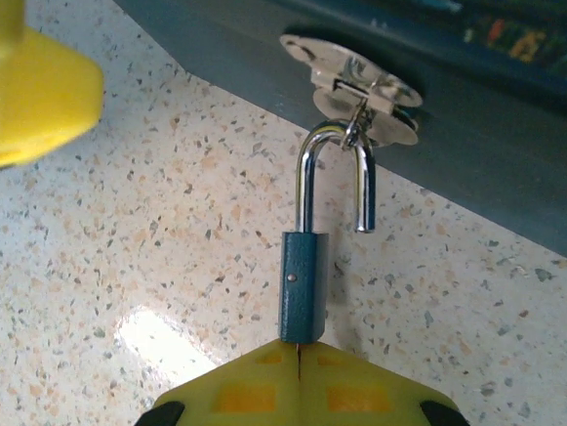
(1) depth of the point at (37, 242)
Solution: 14.5 cm
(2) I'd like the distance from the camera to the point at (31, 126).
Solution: 8.8 cm
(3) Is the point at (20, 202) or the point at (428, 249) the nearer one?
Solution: The point at (428, 249)
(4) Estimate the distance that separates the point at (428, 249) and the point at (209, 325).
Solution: 7.2 cm
